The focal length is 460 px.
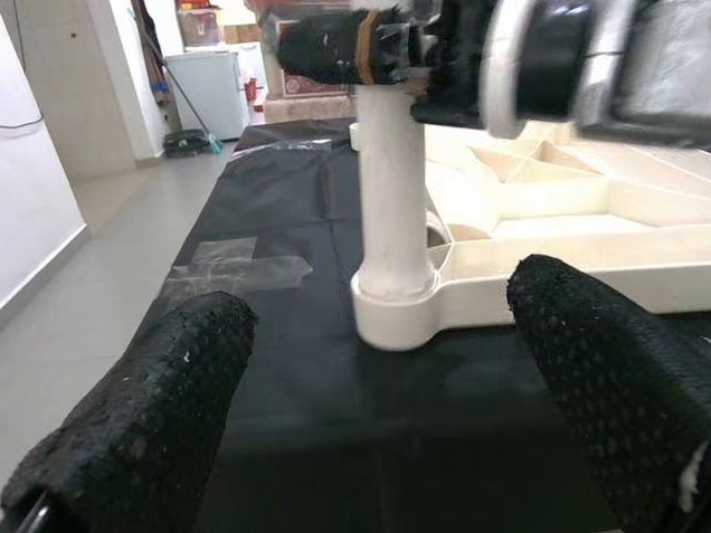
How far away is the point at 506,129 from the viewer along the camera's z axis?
15.4 cm

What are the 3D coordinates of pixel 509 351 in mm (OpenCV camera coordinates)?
(87, 48, 256)

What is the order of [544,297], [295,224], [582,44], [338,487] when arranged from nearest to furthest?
[544,297] < [582,44] < [338,487] < [295,224]

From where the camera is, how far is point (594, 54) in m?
0.124

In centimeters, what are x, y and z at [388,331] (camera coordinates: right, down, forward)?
(1.9, 3.7, 26.3)

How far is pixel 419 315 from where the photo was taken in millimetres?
262

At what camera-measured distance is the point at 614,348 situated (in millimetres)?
68

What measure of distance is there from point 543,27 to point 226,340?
0.408 feet

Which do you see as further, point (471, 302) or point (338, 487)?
point (471, 302)

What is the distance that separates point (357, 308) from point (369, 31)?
0.155m

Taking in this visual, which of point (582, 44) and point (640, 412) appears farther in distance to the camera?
point (582, 44)

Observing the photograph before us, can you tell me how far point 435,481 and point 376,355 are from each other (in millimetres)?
72

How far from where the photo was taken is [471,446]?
220 millimetres

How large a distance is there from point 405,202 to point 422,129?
0.038m

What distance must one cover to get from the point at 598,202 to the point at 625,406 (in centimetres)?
40.8

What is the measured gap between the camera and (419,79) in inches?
6.94

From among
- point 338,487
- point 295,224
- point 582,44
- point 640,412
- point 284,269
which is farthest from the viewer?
point 295,224

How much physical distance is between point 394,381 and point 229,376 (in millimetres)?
169

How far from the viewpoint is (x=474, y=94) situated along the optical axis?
158mm

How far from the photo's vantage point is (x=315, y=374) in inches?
9.87

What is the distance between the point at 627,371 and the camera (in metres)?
0.065

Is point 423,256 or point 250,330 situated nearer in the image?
point 250,330

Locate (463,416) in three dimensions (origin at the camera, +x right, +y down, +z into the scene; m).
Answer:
(0.053, 0.074, 0.223)
